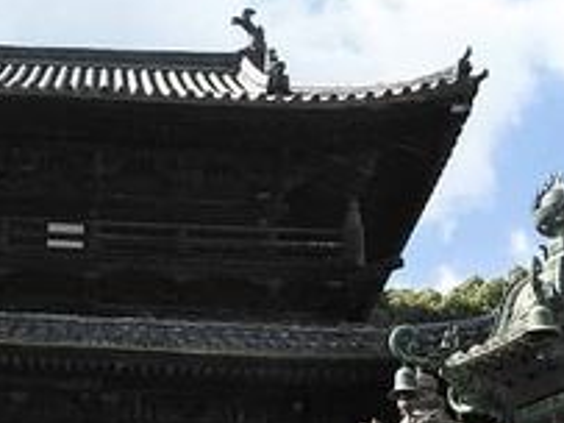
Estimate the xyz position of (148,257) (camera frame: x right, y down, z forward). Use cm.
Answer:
(-187, 64, 1746)

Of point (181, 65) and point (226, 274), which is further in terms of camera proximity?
point (181, 65)

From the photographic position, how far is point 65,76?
23560 millimetres

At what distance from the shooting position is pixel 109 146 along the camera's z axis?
1872cm

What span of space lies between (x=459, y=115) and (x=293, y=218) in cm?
298

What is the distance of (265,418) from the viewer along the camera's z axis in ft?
52.6

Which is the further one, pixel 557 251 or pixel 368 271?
pixel 368 271

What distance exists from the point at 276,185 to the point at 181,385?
451 cm

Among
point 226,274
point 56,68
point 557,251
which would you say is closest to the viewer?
point 557,251

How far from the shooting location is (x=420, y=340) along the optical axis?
735 cm

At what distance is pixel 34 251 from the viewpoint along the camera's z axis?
55.7ft

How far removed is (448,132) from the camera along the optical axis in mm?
19364

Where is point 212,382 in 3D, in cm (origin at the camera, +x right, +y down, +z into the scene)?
(-86, 214, 1555)

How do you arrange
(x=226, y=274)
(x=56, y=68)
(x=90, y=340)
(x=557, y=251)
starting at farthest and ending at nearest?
(x=56, y=68), (x=226, y=274), (x=90, y=340), (x=557, y=251)

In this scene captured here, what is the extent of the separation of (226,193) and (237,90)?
3.81 m

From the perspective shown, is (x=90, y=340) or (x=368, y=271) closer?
(x=90, y=340)

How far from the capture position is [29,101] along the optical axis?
17.9m

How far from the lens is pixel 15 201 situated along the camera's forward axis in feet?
60.3

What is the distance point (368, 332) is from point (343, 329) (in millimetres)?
366

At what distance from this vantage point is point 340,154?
63.4 feet

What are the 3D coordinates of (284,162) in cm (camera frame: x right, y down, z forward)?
(1, -73, 1908)

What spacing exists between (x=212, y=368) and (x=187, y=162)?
4.78m

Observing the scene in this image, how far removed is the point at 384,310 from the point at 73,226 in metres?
16.7
